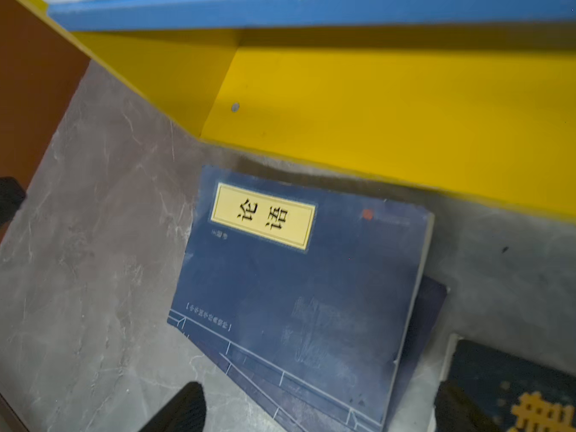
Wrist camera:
(1) Pick the nearer of the navy book at (298,283) and the blue board at (266,4).
Solution: The blue board
(2) Would you mind estimating how wide the yellow label is, in cm?
Solution: ~3.1 cm
(3) depth from camera for the yellow label
(Unit: cm)
Solution: ~22.0 cm
